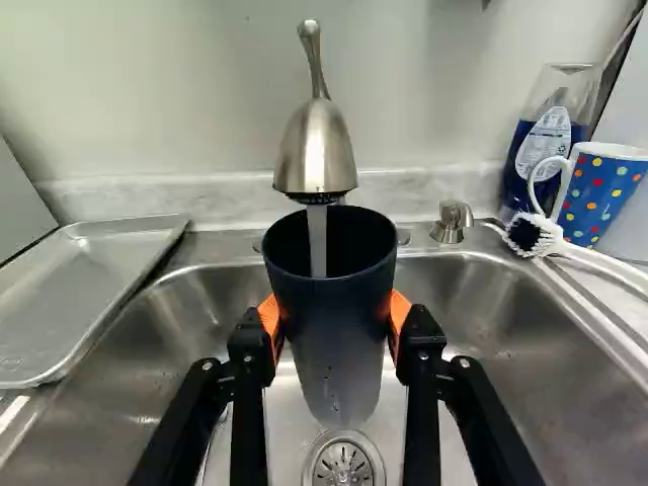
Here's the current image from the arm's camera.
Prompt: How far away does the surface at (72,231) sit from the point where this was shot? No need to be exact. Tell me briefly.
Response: 425 mm or so.

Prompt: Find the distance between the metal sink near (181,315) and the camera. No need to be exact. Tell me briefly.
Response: Roughly 347 mm.

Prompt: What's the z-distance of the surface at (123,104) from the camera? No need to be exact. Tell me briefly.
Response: Somewhere near 367 mm.

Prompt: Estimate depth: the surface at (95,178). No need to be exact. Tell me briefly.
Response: The surface at (95,178) sits about 419 mm away.

